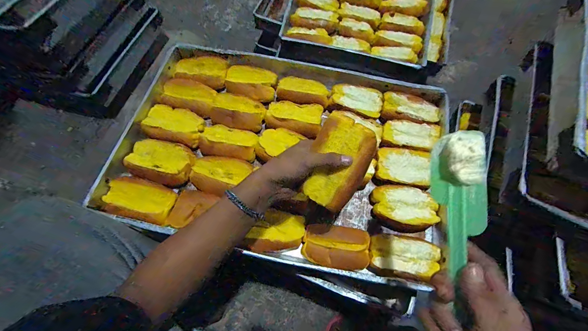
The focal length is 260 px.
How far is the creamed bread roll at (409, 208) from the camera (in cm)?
48.4
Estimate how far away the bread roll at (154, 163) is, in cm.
50.5
